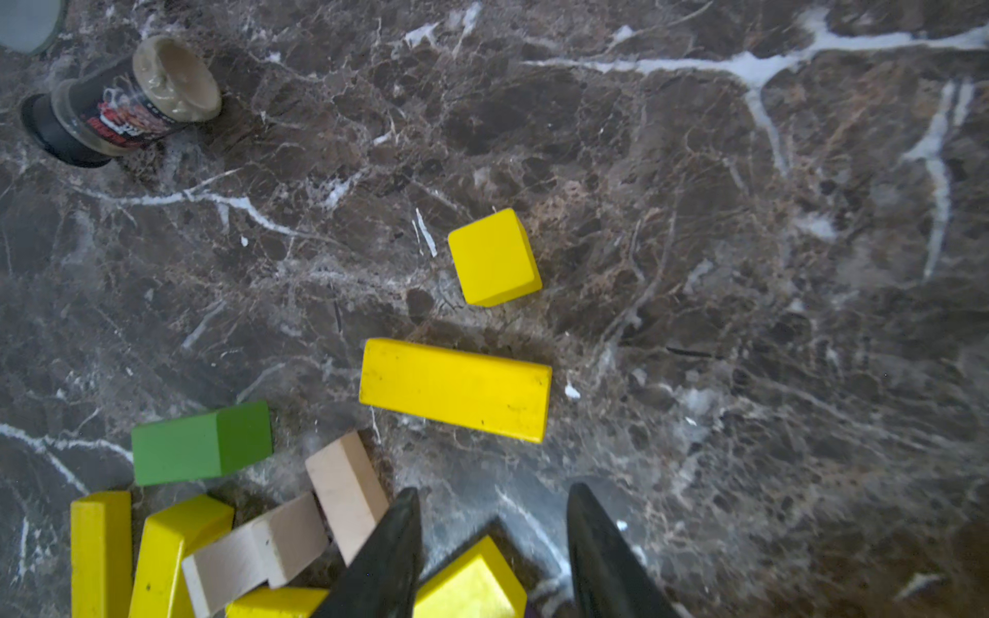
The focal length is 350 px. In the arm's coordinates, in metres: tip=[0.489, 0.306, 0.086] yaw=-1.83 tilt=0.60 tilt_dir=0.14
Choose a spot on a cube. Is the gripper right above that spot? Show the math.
Cube: pixel (493, 256)
Spot straight below the gripper: (527, 444)
Offset right in the image ≈ -0.011 m
Offset up in the image ≈ 0.073 m
Image right, in the arm's axes = (cos(yaw), sin(yaw)) = (cos(-1.83), sin(-1.83)) = (-0.256, -0.967)
Image up, in the arm's axes = (-sin(yaw), cos(yaw)) = (0.967, -0.256)
Move = offset right × image right + offset up × image up = -0.011 × (-0.256, -0.967) + 0.073 × (0.967, -0.256) = (0.073, -0.008) m
New position = tip + move = (0.489, 0.306) + (0.073, -0.008) = (0.562, 0.298) m
Length of the move = √(0.073² + (-0.008)²) = 0.073 m
Lined up (within 0.02 m)? 0.073 ≥ 0.02, so no
